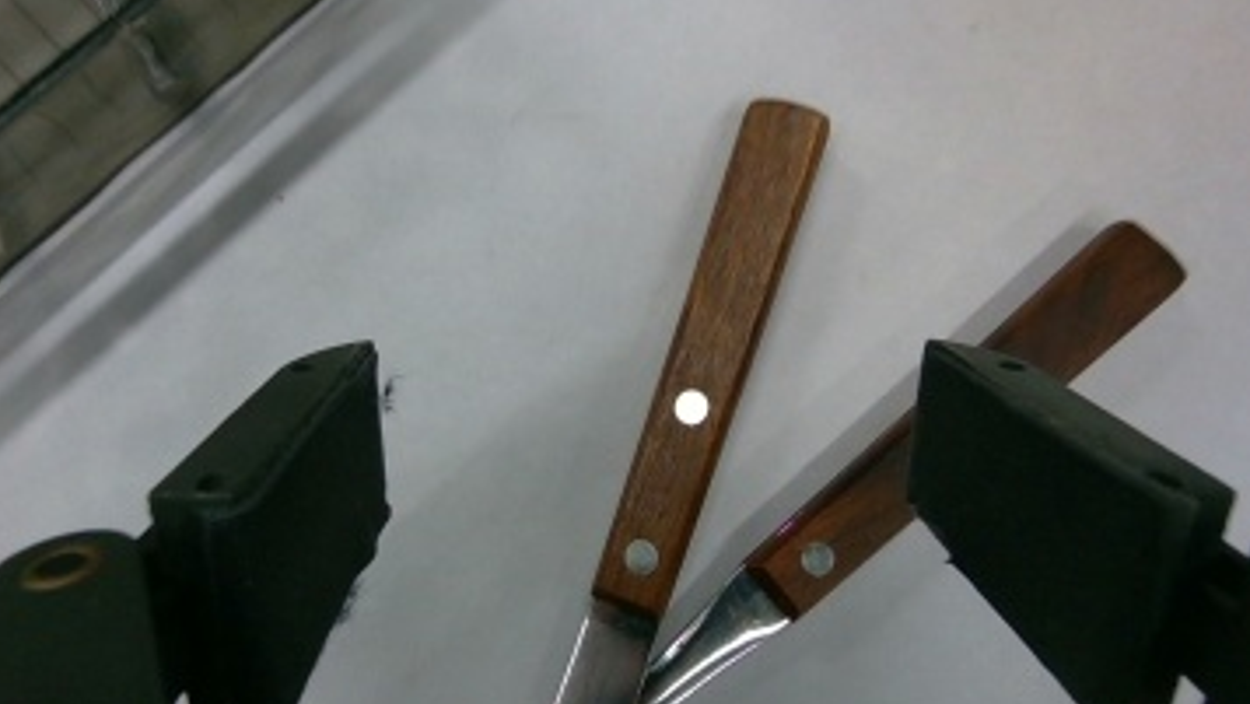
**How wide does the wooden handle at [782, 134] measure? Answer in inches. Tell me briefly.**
To fit around the wooden handle at [782, 134], the fingers should spread 0.5 inches.

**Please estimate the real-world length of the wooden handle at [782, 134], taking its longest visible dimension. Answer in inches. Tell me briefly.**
The longest measurement of the wooden handle at [782, 134] is around 3.8 inches.

